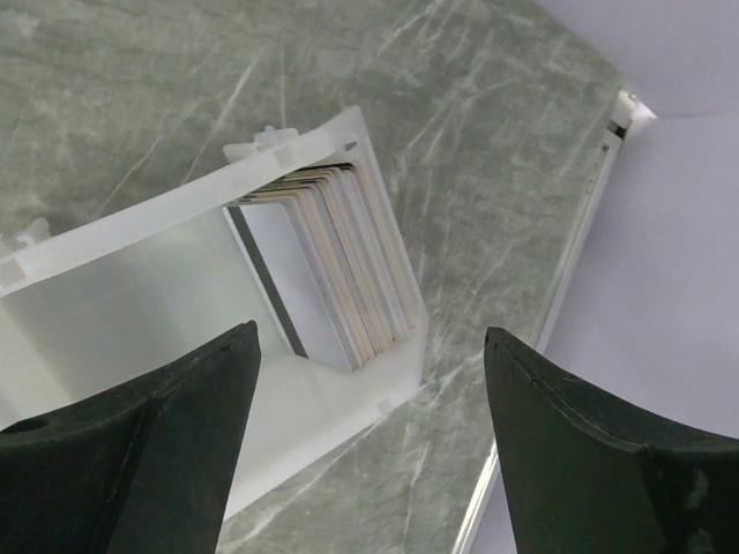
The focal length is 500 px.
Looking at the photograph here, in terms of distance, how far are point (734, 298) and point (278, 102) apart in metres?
0.297

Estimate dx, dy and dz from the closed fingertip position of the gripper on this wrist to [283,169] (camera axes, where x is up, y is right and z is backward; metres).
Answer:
(0.055, -0.029, -0.025)

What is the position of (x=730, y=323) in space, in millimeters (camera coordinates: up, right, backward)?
(-29, 225, -302)

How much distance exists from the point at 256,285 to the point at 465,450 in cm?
20.0

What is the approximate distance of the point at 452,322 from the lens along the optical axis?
0.324m

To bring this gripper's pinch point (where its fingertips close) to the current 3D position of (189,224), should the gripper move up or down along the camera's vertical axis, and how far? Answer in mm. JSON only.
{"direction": "up", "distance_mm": 43}

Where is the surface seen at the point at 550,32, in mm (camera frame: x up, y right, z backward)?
(154, 114, -309)

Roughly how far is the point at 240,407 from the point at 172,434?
40 millimetres

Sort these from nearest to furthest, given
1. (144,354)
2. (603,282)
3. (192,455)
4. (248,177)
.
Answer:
(192,455), (248,177), (144,354), (603,282)

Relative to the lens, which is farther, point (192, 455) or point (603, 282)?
point (603, 282)

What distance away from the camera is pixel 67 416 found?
0.274 feet

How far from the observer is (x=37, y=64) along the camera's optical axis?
20.2 centimetres

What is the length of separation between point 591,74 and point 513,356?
29.2 cm

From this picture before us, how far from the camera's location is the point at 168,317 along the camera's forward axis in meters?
0.243

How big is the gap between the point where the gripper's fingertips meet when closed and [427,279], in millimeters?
164

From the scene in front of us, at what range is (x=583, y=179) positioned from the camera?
13.77 inches

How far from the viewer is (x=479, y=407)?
35.3 centimetres

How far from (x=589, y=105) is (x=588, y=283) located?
0.445 feet

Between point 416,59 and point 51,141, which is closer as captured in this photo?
point 51,141

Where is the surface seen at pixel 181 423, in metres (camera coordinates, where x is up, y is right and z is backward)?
(-0.028, -0.035, -0.096)

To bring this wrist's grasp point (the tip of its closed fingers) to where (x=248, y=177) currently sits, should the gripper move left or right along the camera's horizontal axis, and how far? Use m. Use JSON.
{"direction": "left", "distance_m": 0.040}

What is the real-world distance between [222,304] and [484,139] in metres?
0.182

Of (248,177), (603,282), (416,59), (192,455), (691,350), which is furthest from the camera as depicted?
(603,282)

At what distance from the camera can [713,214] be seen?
32.8cm

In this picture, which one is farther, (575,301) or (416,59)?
(575,301)

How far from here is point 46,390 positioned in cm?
22.7

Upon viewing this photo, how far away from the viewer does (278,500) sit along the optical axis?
0.971ft
